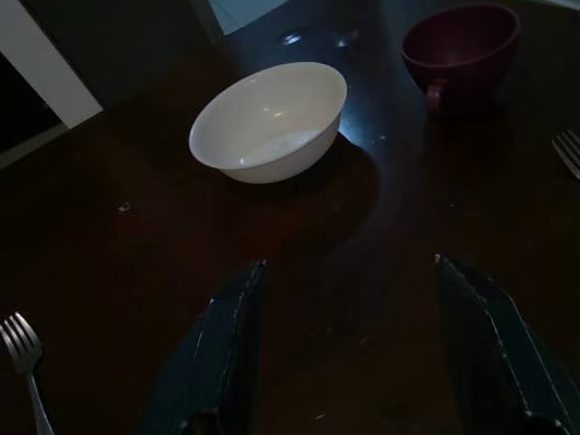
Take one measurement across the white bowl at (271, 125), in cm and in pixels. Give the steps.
True span ≈ 14.2 cm
Endpoints: (200, 161), (346, 88)
Apparent span = √((346 − 200)² + (161 − 88)²) = 163 px
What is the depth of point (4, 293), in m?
0.411
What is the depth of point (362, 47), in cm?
52.4
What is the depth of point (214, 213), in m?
0.401
